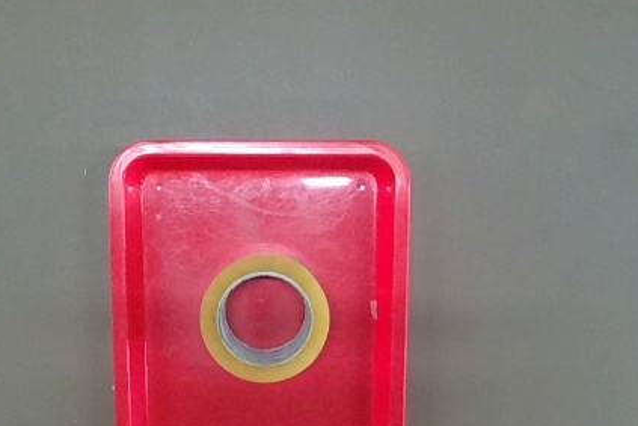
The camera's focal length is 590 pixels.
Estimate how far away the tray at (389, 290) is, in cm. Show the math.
Real span ≈ 26.6 cm
Edge pixels: (112, 322), (406, 322)
Apparent span = 406 − 112 = 294 px
Depth = focal length × real span ÷ apparent span = 590 × 26.6 ÷ 294 = 53.4 cm
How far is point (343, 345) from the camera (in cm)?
55.8
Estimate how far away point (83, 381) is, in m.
0.560
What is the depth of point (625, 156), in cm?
54.1
